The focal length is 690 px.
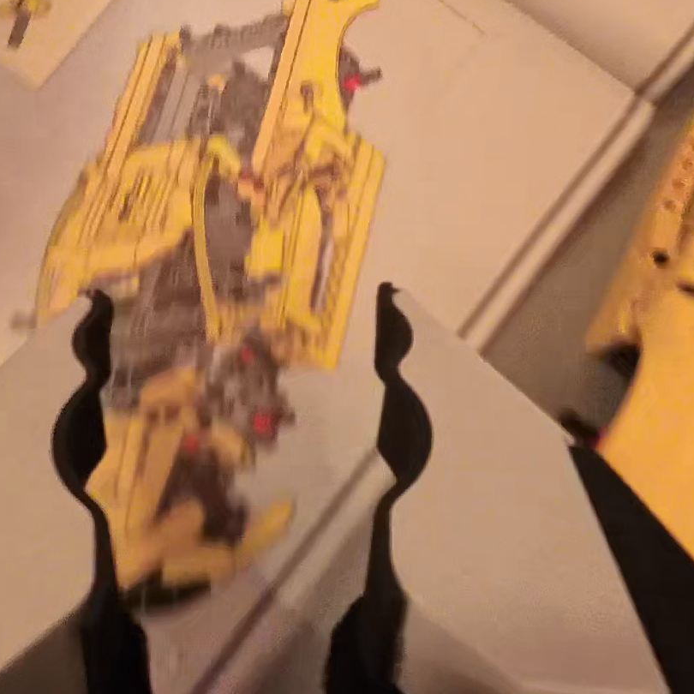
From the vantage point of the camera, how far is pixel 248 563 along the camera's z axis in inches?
6.56

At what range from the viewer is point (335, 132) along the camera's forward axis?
0.192m

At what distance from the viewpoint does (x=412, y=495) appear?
0.086 m

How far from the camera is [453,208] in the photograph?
19.4 cm

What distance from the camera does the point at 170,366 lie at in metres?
0.175

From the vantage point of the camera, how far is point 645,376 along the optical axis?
0.162m

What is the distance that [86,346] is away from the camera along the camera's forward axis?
0.110m
